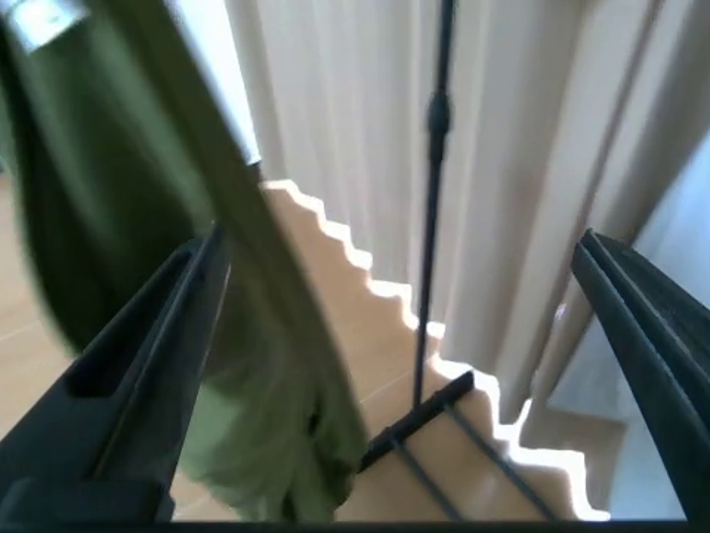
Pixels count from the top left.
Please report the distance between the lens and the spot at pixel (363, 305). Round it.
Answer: Roughly 60 in
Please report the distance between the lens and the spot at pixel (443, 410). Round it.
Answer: Roughly 49 in
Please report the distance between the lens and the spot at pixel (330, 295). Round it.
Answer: Roughly 62 in
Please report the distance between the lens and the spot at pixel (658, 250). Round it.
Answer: Roughly 21 in
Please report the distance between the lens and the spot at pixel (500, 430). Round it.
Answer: Roughly 47 in
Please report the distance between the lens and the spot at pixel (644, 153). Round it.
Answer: Roughly 22 in
